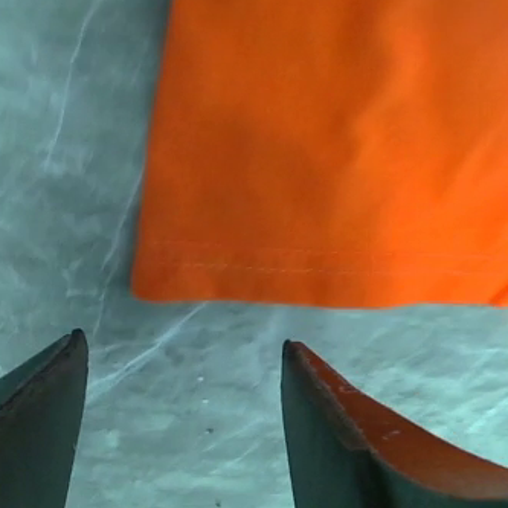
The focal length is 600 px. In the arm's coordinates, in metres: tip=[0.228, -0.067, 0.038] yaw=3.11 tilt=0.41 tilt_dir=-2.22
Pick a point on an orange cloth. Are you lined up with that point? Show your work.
Orange cloth: at (430, 104)
Where the gripper would land: (162, 287)
Gap right in the picture ≈ 0.070 m
Gap up in the picture ≈ 0.051 m
Picture right, in the arm's axes = (cos(yaw), sin(yaw)) = (cos(3.11), sin(3.11)) = (-1.000, 0.032)
Picture up, in the arm's axes = (-sin(yaw), cos(yaw)) = (-0.032, -1.000)
Move = gap right · picture right + gap up · picture up = 0.070 · (-1.000, 0.032) + 0.051 · (-0.032, -1.000) = (-0.072, -0.049) m
New position = tip + move = (0.228, -0.067) + (-0.072, -0.049) = (0.156, -0.116) m
Distance to move = √((-0.072)² + (-0.049)²) = 0.087 m
Lined up (within 0.02 m)? 0.087 ≥ 0.02, so no
